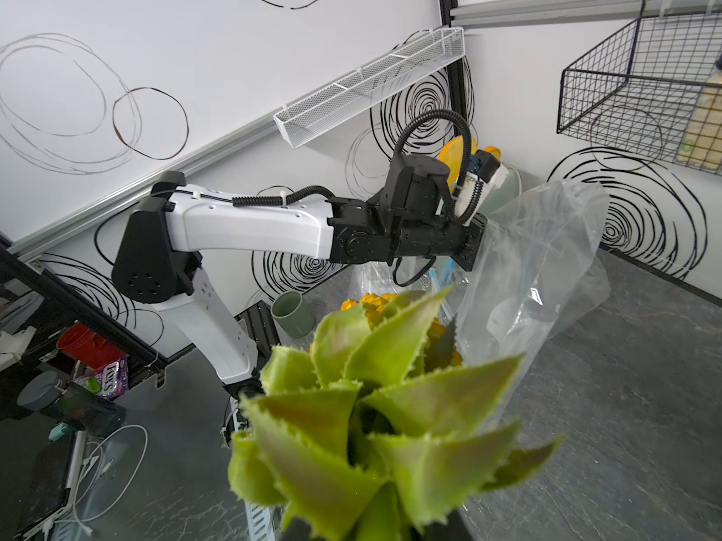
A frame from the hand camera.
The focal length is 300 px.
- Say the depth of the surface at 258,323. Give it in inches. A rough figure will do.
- ~32 inches.
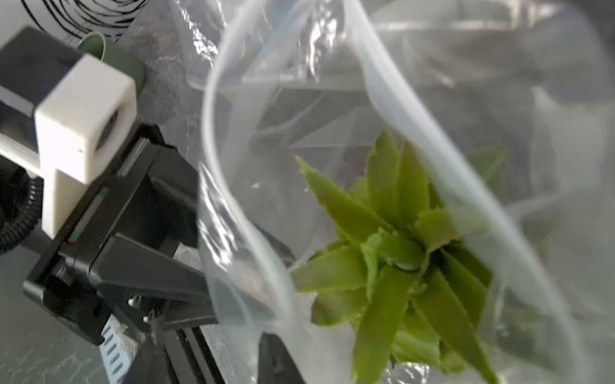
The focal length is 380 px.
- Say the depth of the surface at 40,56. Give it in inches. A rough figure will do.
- ~4 inches.
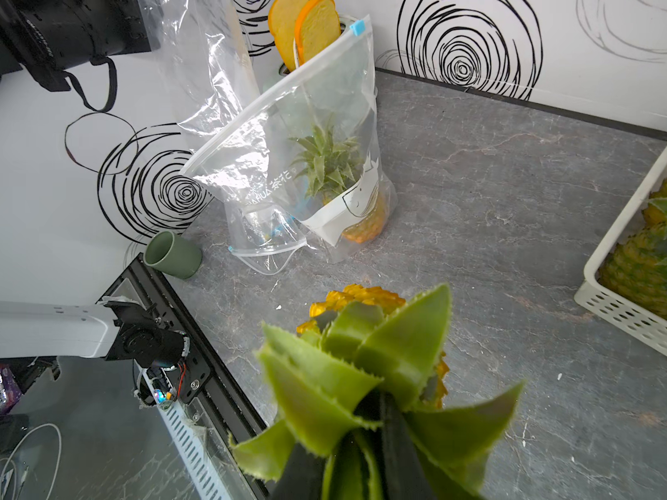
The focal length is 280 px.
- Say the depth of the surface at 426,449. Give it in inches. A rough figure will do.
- ~3 inches.
